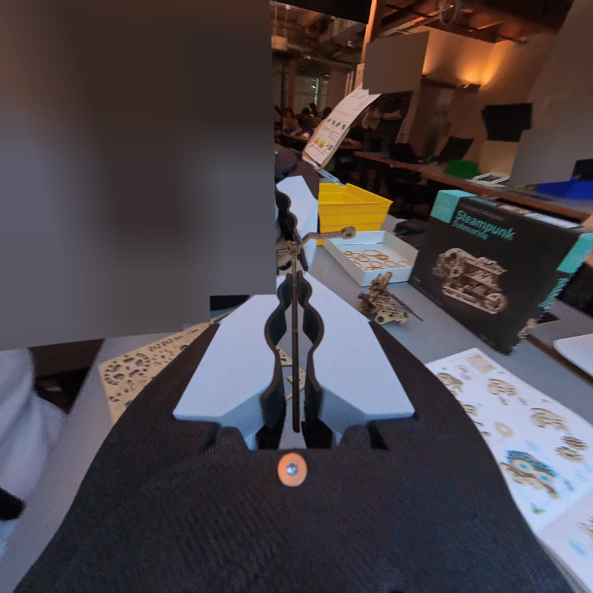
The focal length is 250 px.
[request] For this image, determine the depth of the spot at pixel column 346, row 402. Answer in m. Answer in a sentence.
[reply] The spot at pixel column 346, row 402 lies at roughly 0.067 m from the camera.
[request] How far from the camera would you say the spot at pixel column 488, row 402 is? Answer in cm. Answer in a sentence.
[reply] In camera coordinates, the spot at pixel column 488, row 402 has a depth of 27.6 cm.
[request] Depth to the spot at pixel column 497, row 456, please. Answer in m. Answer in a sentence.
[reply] The distance between the lens and the spot at pixel column 497, row 456 is 0.227 m.
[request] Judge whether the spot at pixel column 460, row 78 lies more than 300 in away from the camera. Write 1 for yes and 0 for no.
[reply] 0
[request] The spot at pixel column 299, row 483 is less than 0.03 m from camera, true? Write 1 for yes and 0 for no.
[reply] 0
